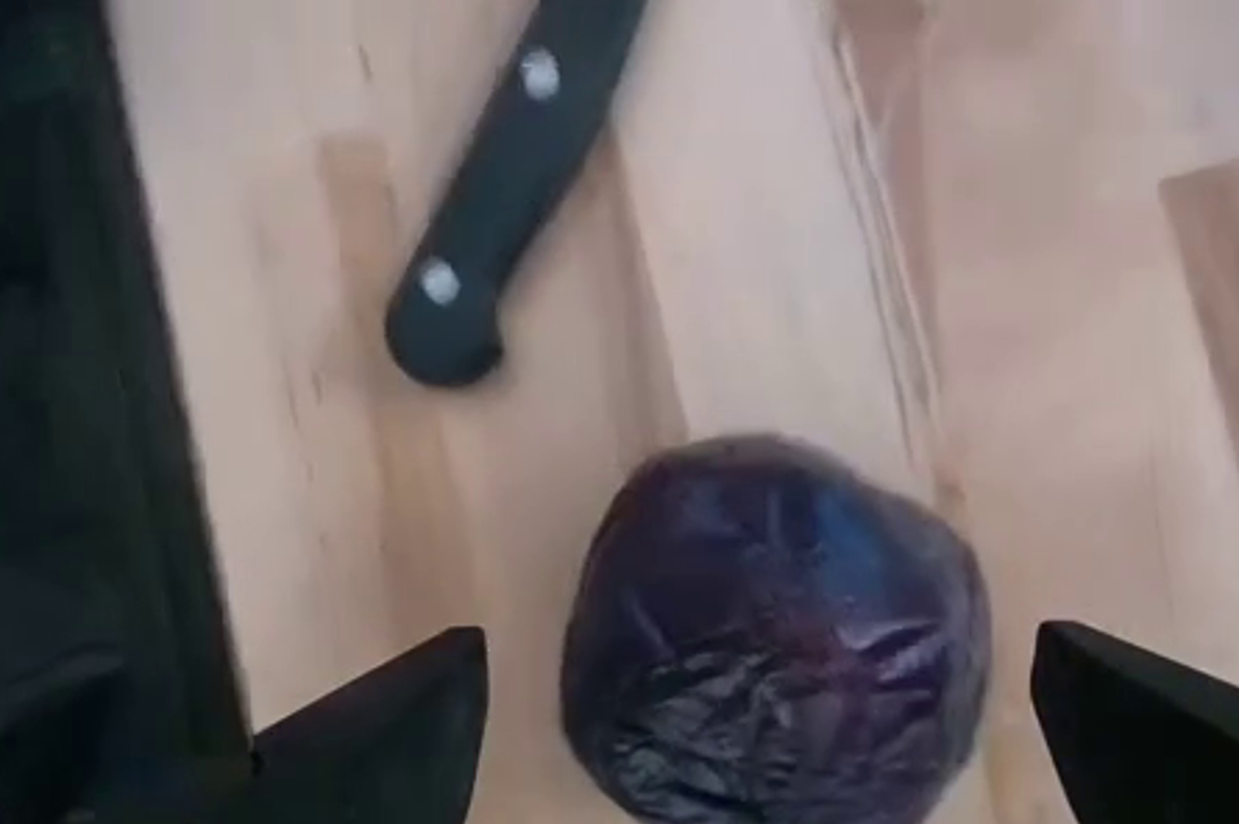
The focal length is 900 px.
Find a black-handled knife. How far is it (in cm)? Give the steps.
Location: (566, 68)
Endpoints: (464, 161), (559, 202)
Span in pixels = √((559 − 464)² + (202 − 161)²) = 103 px
True span ≈ 1.8 cm
Depth = focal length × true span / span in pixels = 900 × 1.8 / 103 = 15.7 cm
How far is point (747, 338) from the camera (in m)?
0.163
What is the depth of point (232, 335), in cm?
17.6
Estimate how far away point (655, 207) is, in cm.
16.5
